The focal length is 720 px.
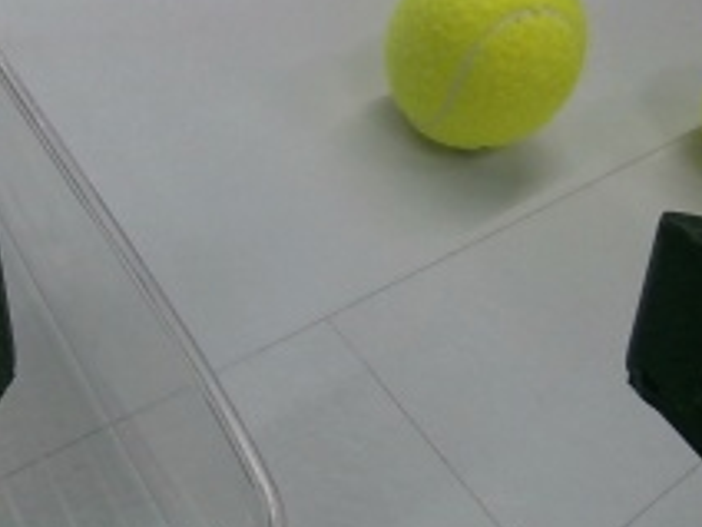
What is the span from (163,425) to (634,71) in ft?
0.840

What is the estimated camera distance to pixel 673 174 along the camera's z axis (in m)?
0.286

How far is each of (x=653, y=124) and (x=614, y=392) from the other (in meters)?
0.137

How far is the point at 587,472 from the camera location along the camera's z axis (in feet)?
0.641

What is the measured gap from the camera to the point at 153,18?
0.296 metres

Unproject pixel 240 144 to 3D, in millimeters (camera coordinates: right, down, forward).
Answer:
(-40, -42, 255)

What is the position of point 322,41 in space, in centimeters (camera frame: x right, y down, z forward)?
(-1.3, -9.1, 30.4)

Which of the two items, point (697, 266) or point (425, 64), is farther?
point (425, 64)

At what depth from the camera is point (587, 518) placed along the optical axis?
0.187 m

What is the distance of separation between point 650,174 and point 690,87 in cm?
6.9

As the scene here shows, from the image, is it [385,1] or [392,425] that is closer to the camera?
[392,425]

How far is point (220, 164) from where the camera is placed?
0.809ft

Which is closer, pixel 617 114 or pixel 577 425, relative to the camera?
pixel 577 425

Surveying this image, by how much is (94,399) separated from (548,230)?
0.522 ft

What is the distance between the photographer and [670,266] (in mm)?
92

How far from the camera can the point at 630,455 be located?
0.662 ft

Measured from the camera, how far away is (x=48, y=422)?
174 millimetres

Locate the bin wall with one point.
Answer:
[120,260]
